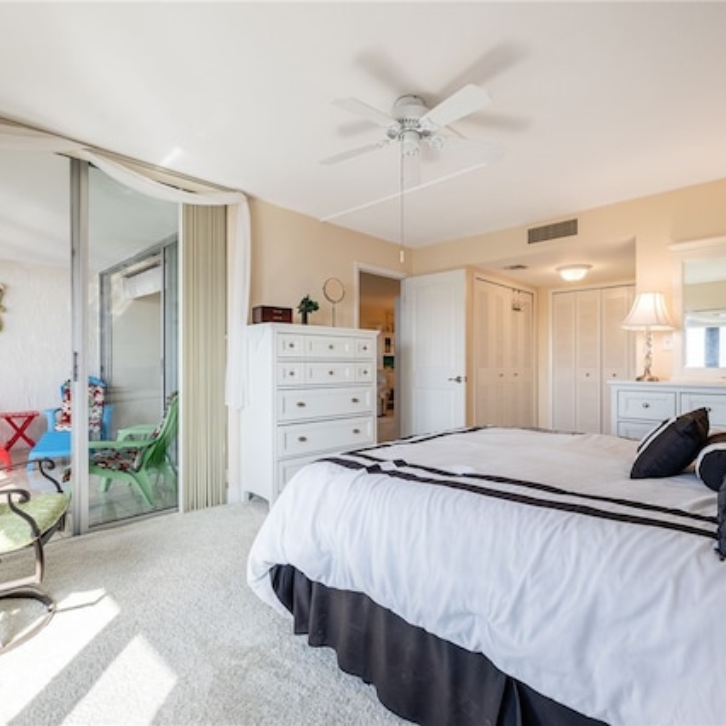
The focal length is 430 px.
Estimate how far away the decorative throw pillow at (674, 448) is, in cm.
151.8
